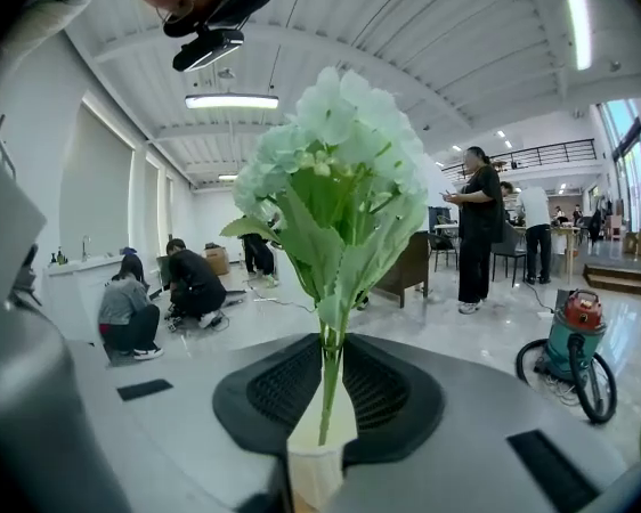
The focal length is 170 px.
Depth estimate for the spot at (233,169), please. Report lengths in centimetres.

408.6 cm

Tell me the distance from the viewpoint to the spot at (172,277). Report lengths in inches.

56.2 in

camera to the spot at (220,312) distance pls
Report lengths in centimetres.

173.3 cm

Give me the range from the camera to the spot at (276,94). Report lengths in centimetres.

192.2 cm

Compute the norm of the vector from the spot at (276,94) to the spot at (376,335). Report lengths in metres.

3.270 m

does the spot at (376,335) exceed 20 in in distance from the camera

yes

